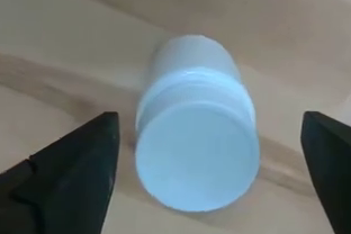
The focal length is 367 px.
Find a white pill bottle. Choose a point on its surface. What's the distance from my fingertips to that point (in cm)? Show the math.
Where the fingertips would meet: at (219, 132), depth: about 10.9 cm
White pill bottle: at (198, 153), depth: about 10.1 cm
Forward = object depth - fingertip depth = 10.1 - 10.9 = -0.8 cm
Right of the fingertips: about -0.7 cm
Down from the fingertips: about 0.5 cm
Total distance = sqrt(forward^2 + right^2 + down^2) = sqrt((-0.8)^2 + (-0.7)^2 + 0.5^2) = 1.2 cm
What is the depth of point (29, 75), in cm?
16.8
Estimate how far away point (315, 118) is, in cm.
9.9
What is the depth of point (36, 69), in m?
0.167
